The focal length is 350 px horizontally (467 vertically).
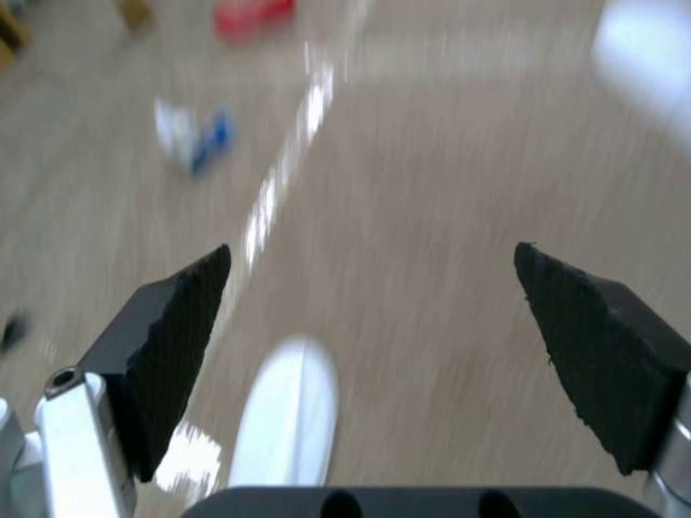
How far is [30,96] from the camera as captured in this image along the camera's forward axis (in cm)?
110.1

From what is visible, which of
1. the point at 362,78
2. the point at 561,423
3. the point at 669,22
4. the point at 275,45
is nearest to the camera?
the point at 561,423

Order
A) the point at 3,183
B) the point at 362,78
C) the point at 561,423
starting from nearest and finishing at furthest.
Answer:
the point at 561,423
the point at 362,78
the point at 3,183

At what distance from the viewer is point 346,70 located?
0.604 metres

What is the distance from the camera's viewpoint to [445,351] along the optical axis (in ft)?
1.138

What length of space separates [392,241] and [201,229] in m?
0.310

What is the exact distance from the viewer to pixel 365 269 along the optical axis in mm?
418

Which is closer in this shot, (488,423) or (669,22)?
(488,423)

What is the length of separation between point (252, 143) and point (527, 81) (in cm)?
42.7

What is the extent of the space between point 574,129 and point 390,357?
294 millimetres

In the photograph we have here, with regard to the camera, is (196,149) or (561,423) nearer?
(561,423)

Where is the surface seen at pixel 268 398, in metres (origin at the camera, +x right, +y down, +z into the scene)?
(-0.086, 0.113, 0.382)

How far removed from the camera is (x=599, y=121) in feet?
1.311

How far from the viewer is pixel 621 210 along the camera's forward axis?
0.348 meters

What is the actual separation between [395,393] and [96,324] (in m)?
0.474

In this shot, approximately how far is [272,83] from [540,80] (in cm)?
45.1

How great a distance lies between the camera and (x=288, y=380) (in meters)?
0.384

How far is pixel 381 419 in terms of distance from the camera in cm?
33.9

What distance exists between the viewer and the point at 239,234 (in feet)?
1.692

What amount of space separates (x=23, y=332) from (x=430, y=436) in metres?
0.672

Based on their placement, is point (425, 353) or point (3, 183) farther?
point (3, 183)

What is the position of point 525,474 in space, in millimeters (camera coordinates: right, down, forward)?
(145, 131, 284)

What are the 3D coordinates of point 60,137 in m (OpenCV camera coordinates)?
(-0.728, -0.235, 0.887)
